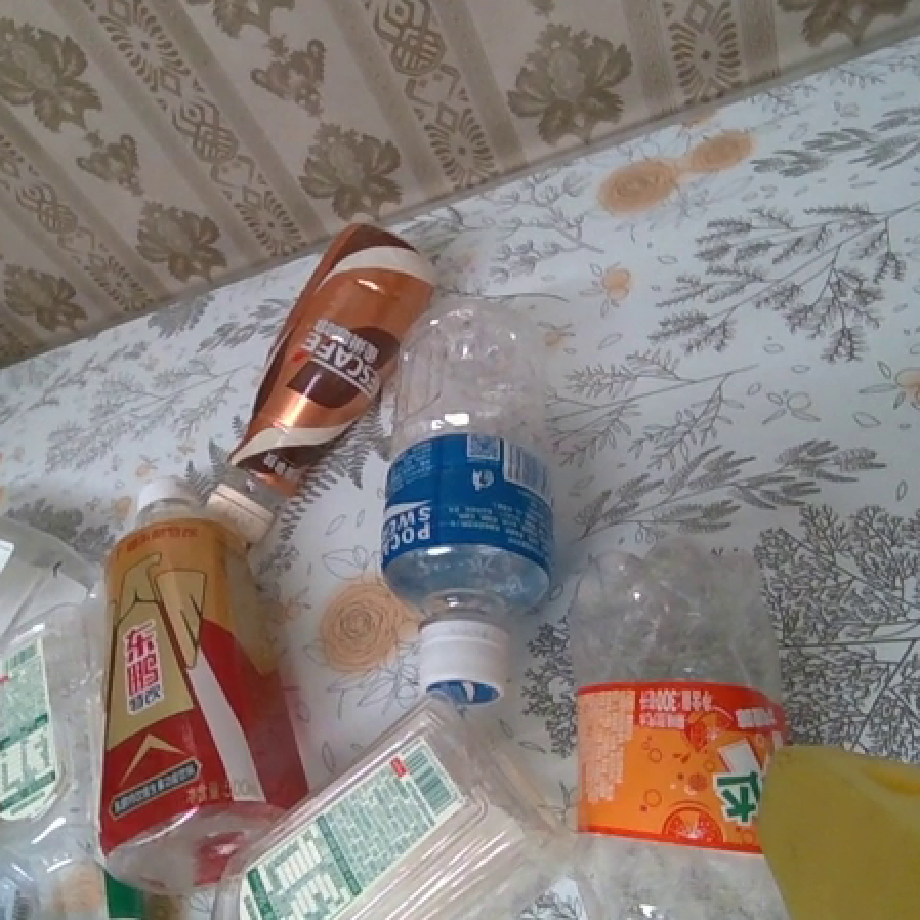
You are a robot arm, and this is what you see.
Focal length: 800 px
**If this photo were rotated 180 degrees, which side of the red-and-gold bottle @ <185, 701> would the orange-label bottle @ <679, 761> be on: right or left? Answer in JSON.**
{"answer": "left"}

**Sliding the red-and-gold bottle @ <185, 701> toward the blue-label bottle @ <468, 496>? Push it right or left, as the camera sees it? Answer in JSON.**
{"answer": "right"}

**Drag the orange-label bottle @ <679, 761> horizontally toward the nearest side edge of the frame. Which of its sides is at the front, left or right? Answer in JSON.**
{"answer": "right"}

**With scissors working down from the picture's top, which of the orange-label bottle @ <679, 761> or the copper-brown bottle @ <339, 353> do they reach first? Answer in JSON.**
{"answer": "the copper-brown bottle"}

